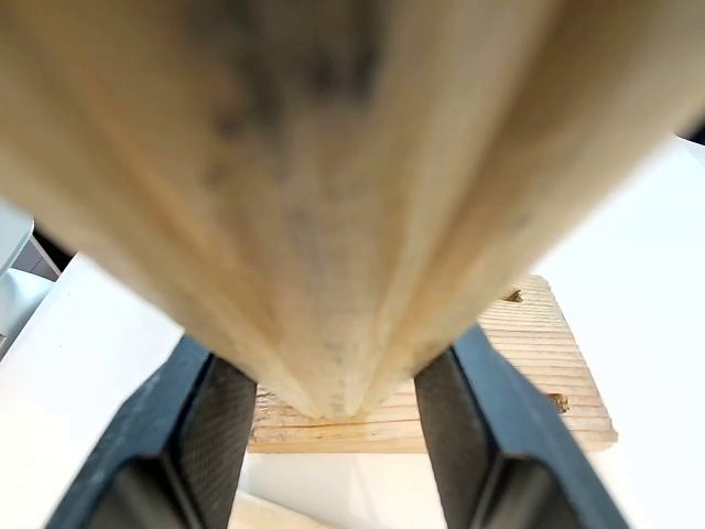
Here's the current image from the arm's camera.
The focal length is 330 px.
**Question:** Work out which of point (194, 123) and point (62, 294) is closer to the camera. Reply in plain English.
**Answer:** Between point (194, 123) and point (62, 294), the one more in the foreground is point (194, 123).

**Question:** Work out which of point (131, 255) and point (577, 409) is closer to the camera. Reply in plain English.
**Answer:** Between point (131, 255) and point (577, 409), the one more in the foreground is point (131, 255).

**Question:** Work out which of point (384, 200) and point (53, 357) is closer to the camera. Reply in plain English.
**Answer:** Between point (384, 200) and point (53, 357), the one more in the foreground is point (384, 200).

**Question:** distance point (131, 255) and point (577, 409)
Roughly is fine. Reply in plain English.
**Answer:** The actual distance between point (131, 255) and point (577, 409) is close to 0.19 m.

**Question:** Report the depth value at point (346, 82). Roughly is fine. Reply in plain English.
**Answer:** Point (346, 82) is at a depth of 0.03 m.

**Question:** Say how far point (53, 357) is from point (62, 294). Roughly is fine. Reply in plain English.
**Answer:** The direct distance between point (53, 357) and point (62, 294) works out to 0.05 m.

